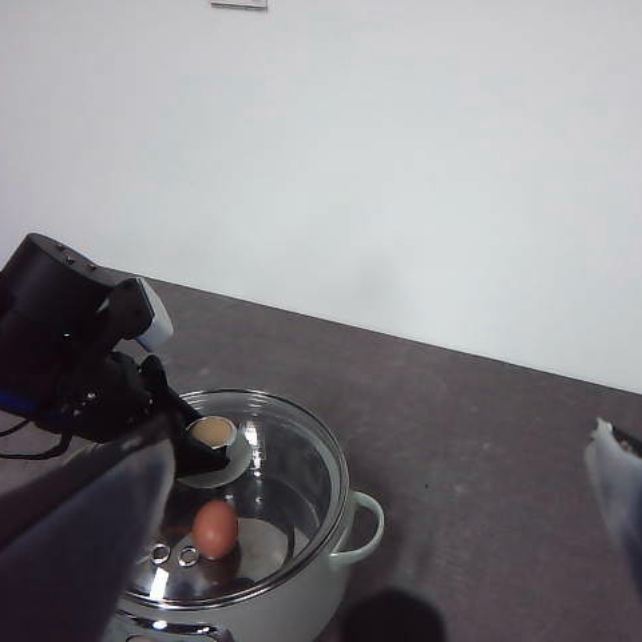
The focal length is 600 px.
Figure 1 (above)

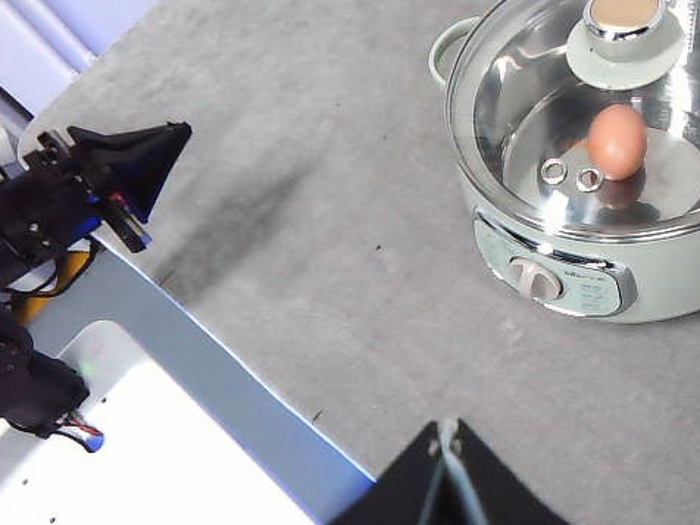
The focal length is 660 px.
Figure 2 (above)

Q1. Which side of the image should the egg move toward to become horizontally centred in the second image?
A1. Left.

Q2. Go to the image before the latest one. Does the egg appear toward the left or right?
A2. Left.

